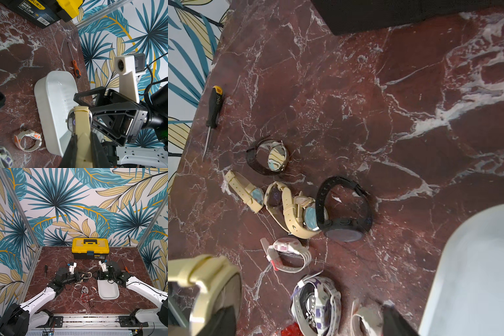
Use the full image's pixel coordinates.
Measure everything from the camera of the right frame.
the watch seen at (207, 278) offset from gripper (L/R): Left by 1.6 in
depth to the watch seen at (207, 278): 3.6 in
